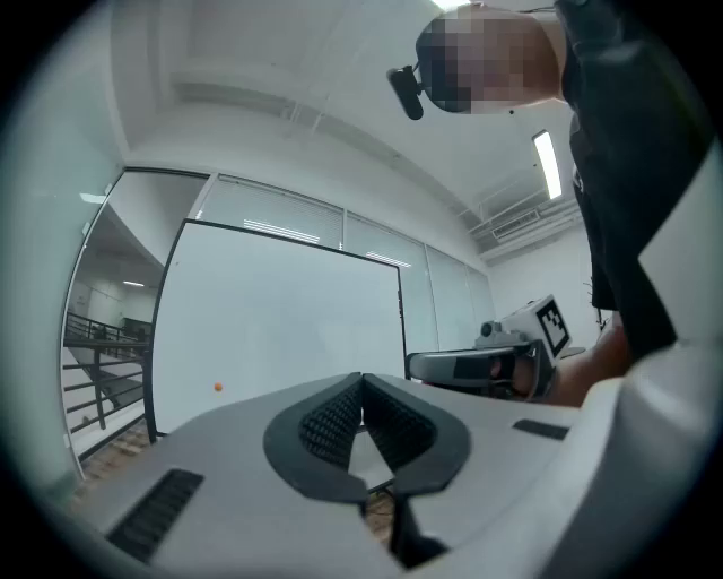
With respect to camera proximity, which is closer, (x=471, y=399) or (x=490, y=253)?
(x=471, y=399)

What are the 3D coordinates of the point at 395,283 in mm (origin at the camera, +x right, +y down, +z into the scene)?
(222, -39, 1071)

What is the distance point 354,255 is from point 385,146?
6.001 ft

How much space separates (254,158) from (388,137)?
1.492m

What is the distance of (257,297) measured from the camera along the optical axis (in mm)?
653

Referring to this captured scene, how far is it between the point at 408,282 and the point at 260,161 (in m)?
1.776

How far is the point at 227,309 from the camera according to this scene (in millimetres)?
581

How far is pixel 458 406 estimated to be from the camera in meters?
0.061

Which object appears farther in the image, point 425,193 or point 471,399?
point 425,193

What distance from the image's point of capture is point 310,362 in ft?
2.307

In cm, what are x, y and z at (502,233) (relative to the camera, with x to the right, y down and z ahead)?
(254.9, -101.2, 248.7)

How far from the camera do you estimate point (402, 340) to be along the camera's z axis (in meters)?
0.986

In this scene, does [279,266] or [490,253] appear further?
[490,253]

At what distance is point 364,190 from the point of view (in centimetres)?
169.5

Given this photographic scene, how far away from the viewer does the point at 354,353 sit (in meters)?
0.819

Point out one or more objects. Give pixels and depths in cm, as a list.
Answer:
- magnet [217,388]: 48.3 cm
- whiteboard [284,329]: 68.2 cm

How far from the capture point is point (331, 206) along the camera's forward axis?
142.7 cm

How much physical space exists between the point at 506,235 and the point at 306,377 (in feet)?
11.872
